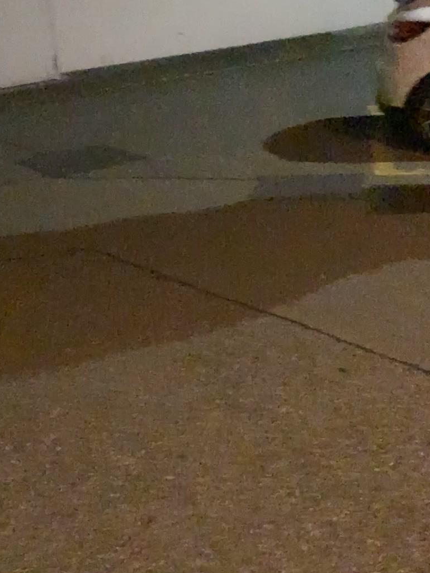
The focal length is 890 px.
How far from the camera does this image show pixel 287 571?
2316 mm

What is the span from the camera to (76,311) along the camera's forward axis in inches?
158

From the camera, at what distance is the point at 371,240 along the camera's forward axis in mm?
4584

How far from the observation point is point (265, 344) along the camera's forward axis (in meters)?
3.55

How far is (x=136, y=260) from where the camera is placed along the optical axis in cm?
457

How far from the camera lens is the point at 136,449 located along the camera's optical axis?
291 centimetres

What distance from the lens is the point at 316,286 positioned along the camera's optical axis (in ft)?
13.4

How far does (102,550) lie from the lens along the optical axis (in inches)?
96.2

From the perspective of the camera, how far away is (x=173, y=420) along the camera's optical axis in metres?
3.06

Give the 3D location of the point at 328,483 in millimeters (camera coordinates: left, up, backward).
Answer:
(-329, -570, -2658)
